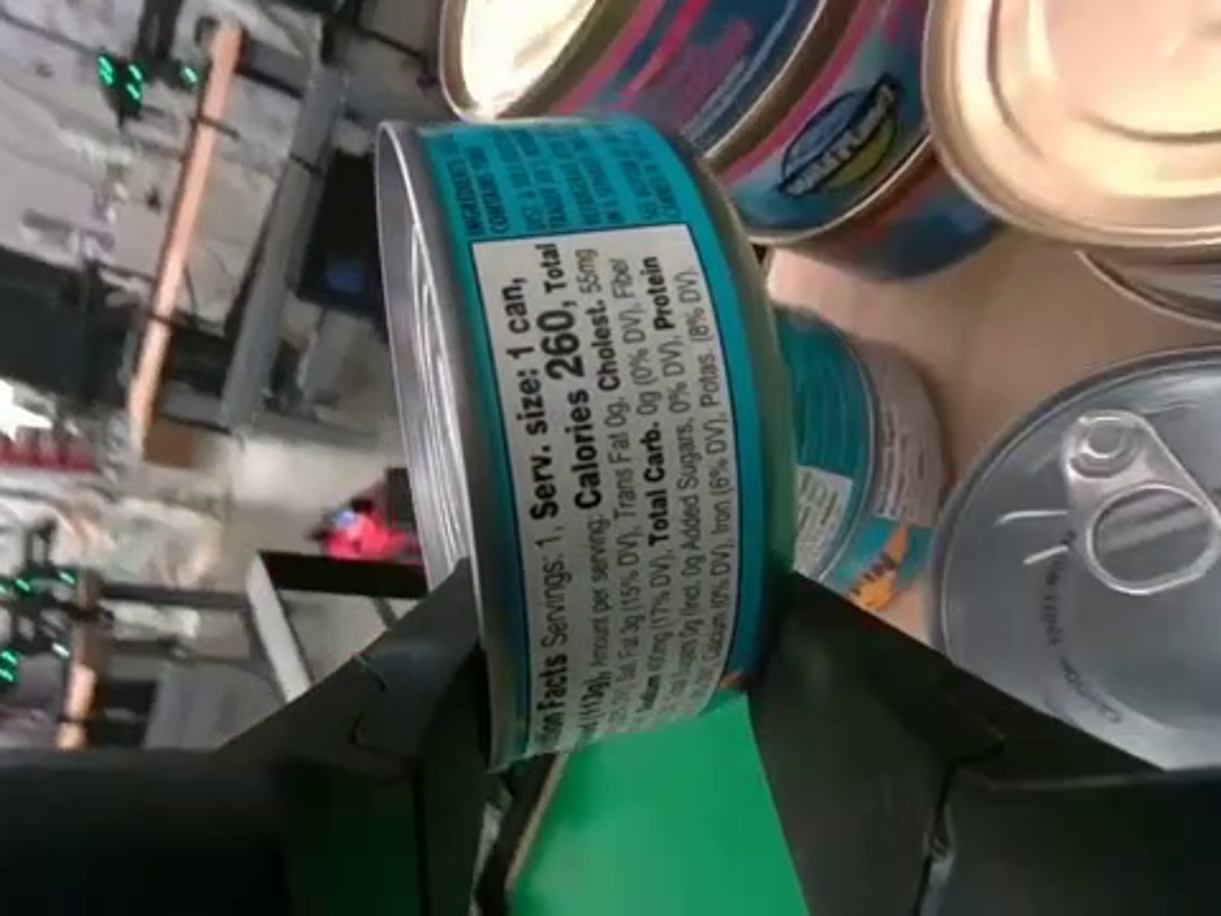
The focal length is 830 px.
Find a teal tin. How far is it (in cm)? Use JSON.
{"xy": [588, 360], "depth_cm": 7.7}
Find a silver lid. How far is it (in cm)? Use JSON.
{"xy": [1140, 568], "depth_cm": 13.5}
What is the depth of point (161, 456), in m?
3.834
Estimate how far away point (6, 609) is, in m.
3.120
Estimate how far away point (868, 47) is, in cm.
15.7
